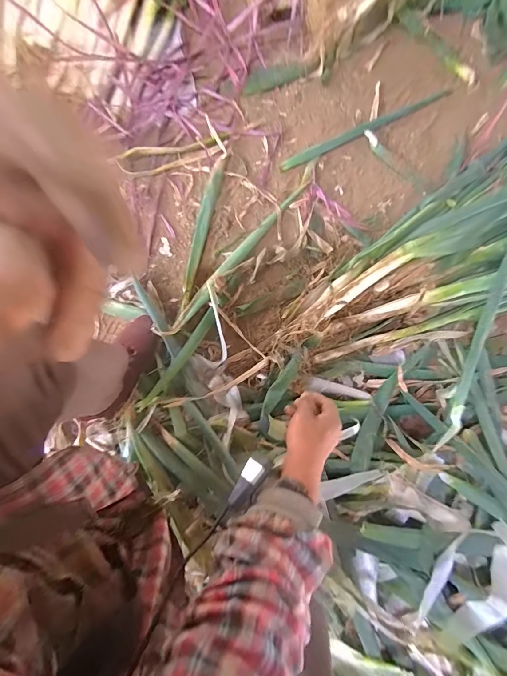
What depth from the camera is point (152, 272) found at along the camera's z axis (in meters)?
0.727

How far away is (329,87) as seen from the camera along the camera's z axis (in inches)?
32.50

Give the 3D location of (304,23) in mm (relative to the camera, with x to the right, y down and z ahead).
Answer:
(130, -794, 809)

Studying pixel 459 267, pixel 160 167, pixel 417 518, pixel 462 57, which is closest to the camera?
pixel 417 518

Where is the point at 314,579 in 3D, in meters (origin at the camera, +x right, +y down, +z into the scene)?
(0.055, 0.218, 0.289)

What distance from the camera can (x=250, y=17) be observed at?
798mm

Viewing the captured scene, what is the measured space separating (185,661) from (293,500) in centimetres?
15.3

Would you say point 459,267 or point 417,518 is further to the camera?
point 459,267

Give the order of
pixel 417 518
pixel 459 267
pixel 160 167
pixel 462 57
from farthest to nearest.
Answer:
1. pixel 462 57
2. pixel 160 167
3. pixel 459 267
4. pixel 417 518

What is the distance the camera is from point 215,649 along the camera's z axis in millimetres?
235

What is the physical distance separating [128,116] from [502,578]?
3.844 ft

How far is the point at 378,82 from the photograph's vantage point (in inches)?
32.28

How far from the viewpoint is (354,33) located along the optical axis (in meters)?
0.808

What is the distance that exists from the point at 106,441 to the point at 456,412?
699mm

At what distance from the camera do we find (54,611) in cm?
28.2

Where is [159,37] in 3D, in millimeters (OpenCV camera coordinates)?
(-233, -746, 795)

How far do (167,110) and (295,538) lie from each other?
0.909 m

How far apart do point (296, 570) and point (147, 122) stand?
0.928 m

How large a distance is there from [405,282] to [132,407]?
2.061 ft

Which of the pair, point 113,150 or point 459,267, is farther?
point 113,150

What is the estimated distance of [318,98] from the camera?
81.4cm

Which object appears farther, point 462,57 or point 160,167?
point 462,57

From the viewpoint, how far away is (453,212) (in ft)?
2.209
